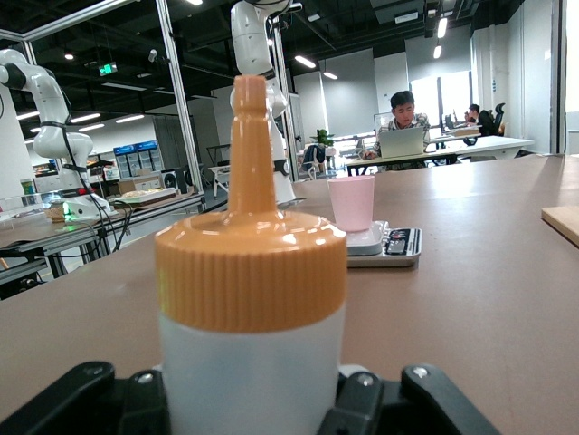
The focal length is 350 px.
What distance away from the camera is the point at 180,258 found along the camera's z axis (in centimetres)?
7.6

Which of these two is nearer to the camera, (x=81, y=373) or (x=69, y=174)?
(x=81, y=373)

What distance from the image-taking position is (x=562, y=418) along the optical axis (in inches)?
8.43

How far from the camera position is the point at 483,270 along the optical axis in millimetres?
441

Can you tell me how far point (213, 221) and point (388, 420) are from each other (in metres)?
0.075

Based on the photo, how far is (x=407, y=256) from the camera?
0.473 metres

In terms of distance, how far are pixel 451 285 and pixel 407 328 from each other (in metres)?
0.113

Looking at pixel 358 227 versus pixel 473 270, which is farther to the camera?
pixel 358 227

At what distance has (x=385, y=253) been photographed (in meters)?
0.495

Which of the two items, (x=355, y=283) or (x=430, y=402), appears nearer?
(x=430, y=402)

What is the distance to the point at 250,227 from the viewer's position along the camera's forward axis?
85 millimetres

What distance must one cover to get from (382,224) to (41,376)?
1.641 feet

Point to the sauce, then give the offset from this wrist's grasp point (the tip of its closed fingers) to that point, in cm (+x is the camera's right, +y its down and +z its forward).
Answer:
[251,300], offset (0.2, -4.3, -9.2)

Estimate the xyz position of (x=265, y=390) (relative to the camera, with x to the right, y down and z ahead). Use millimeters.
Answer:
(-6, 37, 76)

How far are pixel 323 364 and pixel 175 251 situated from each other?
0.043 m

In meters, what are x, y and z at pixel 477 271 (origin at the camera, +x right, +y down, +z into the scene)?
(0.235, 0.066, 0.441)

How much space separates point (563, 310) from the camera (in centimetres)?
32.9

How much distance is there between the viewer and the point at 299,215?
0.320 ft
